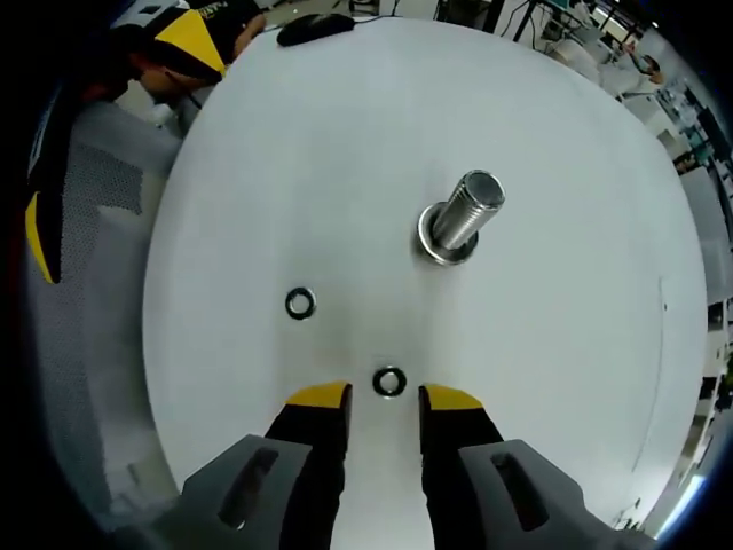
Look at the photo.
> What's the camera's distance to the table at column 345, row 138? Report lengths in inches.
The depth is 6 in.
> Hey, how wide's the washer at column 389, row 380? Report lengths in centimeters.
Around 2 cm, I'd say.
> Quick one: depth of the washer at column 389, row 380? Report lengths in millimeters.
That's 131 mm.
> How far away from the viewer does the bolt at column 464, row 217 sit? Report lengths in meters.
It's about 0.09 m away.
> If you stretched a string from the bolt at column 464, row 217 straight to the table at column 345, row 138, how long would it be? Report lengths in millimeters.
roughly 121 mm
